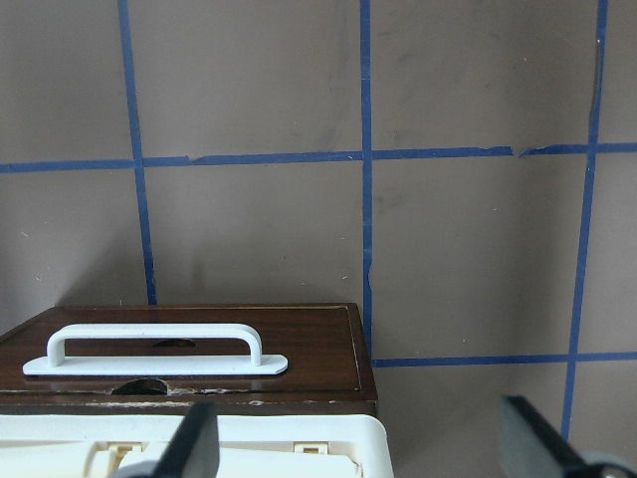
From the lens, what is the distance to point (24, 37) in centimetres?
46.8

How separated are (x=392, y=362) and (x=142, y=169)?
35.5 centimetres

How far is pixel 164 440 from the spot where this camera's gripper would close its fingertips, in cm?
22.3

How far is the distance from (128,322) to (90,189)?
0.151 meters

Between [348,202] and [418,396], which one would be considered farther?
[418,396]

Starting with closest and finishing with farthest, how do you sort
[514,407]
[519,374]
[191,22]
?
1. [514,407]
2. [191,22]
3. [519,374]

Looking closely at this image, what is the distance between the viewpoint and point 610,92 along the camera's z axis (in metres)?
0.475

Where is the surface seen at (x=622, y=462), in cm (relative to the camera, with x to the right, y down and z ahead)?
(36.7, 27.9, 56.1)

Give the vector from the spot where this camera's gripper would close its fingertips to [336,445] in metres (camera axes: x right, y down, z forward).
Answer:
(-0.002, 0.084, 0.157)

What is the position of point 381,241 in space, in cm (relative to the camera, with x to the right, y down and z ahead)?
(6.3, 0.6, 50.8)

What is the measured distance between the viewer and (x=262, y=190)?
19.61 inches

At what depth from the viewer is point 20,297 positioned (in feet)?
1.723

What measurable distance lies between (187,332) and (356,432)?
5.81 inches

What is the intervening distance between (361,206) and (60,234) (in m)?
0.336

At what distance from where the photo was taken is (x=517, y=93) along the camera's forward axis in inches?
18.75

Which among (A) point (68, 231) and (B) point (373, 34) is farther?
(A) point (68, 231)

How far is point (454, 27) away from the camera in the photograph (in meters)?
0.463

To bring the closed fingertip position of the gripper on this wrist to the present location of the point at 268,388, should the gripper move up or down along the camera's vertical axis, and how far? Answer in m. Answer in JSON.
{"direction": "down", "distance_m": 0.053}

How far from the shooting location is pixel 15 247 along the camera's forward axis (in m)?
0.513

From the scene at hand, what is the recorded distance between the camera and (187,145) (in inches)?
19.26

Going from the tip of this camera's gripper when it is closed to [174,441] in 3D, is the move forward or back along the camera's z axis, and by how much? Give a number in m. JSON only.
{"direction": "back", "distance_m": 0.040}

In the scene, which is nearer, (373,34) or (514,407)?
(514,407)

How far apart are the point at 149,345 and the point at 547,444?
0.377 m

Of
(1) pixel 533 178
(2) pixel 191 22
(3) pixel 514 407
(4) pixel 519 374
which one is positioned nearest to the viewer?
(3) pixel 514 407

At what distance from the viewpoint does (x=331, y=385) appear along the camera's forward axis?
1.126 feet

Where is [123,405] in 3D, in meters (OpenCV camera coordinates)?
(-0.143, 0.121, 0.327)

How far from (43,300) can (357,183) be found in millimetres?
382
